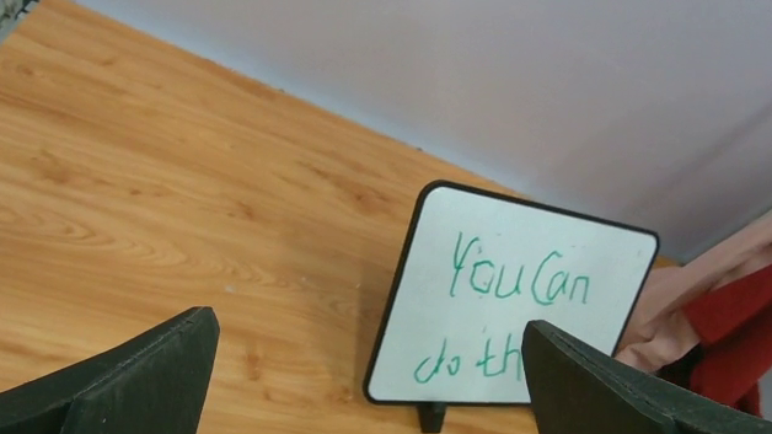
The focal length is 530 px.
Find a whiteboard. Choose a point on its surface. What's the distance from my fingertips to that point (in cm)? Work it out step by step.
Where the fingertips would meet: at (368, 327), depth ≈ 14.9 cm
Whiteboard: at (512, 261), depth ≈ 48.6 cm
Ahead = object depth - fingertip depth = 48.6 - 14.9 = 33.7 cm
Right of the fingertips ≈ 13.0 cm
Down from the fingertips ≈ -1.8 cm
Distance = √(ahead² + right² + down²) = √(33.7² + 13.0² + (-1.8)²) = 36.2 cm
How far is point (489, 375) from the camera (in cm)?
52.5
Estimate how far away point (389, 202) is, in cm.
70.0
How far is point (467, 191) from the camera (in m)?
0.442
